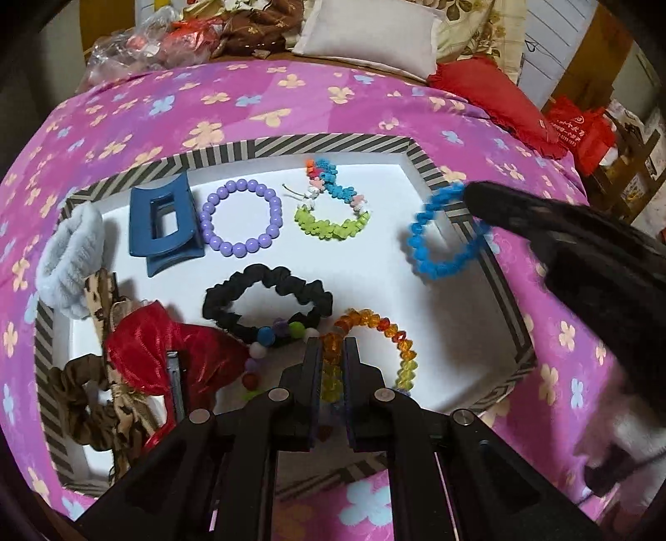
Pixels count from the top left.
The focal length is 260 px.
Find the difference in distance from the camera, the black scrunchie at (266, 299) versus the red bow at (166, 354). I need it in millimetres. 51 mm
Find the difference in distance from the camera, the red cushion at (495, 95) versus the spot at pixel (220, 133). I need it in millimetres. 202 mm
Find the difference in distance from the camera, the spot at pixel (464, 164) versus the spot at pixel (140, 419). I need it in millimetres. 184 mm
Find the difference in distance from the camera, the spot at pixel (401, 192) versus the spot at pixel (335, 441). I need it in millimetres. 94 mm
Find the difference in distance from the camera, the spot at pixel (143, 241) versus the spot at pixel (174, 353). I need it in millimetres. 25 mm
